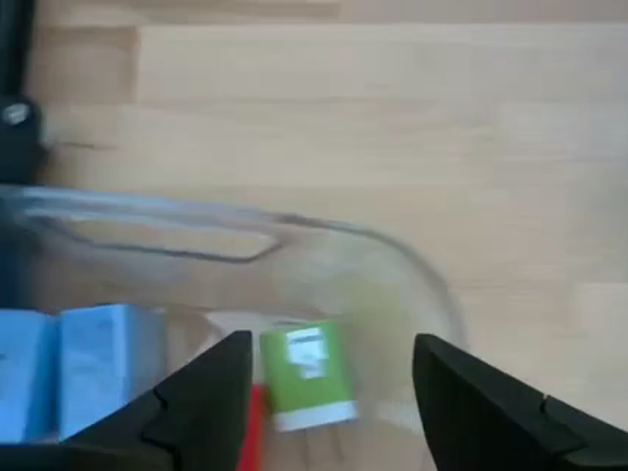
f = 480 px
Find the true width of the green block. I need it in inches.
1.2 inches
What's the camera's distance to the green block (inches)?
7.1 inches
